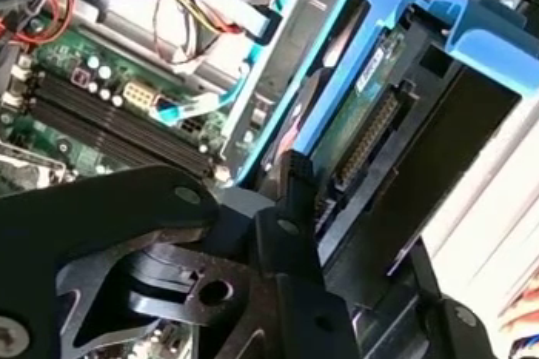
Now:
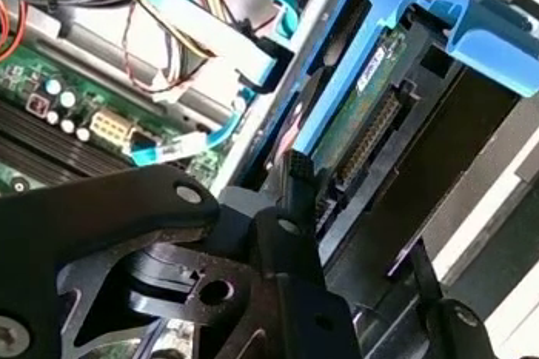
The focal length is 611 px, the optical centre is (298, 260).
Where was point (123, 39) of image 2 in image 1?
[154, 19]
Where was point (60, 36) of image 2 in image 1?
[98, 21]
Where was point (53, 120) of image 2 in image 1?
[93, 90]
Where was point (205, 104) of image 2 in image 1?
[216, 75]
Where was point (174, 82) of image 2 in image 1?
[191, 56]
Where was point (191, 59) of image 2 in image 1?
[206, 36]
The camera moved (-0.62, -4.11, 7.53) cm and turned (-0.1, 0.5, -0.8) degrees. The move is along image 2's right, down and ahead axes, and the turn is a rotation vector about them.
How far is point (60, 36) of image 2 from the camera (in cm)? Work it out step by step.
Match in image 1: (98, 21)
Lens distortion: small
Corrected for the turn = (98, 21) rotated by (0.1, -0.5, 0.8) degrees = (95, 16)
Parallax in x = 95 − 60 = 35 px
Pixels from centre = 95 − 298 = -203 px
Depth = (focal length × move right − pixels from centre × move ahead) / parallax = (611 × (-0.62) − (-203) × 7.53) / 35 = (-378.82 − (-1528.59)) / 35 = 1149.77 / 35 = 32.9 cm
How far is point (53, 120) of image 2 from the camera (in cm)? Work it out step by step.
Match in image 1: (93, 90)
Lens distortion: small
Corrected for the turn = (93, 90) rotated by (0.1, -0.5, 0.8) degrees = (89, 85)
Parallax in x = 89 − 53 = 36 px
Pixels from centre = 89 − 298 = -209 px
Depth = (focal length × move right − pixels from centre × move ahead) / parallax = (611 × (-0.62) − (-209) × 7.53) / 36 = (-378.82 − (-1573.77)) / 36 = 1194.95 / 36 = 33.2 cm
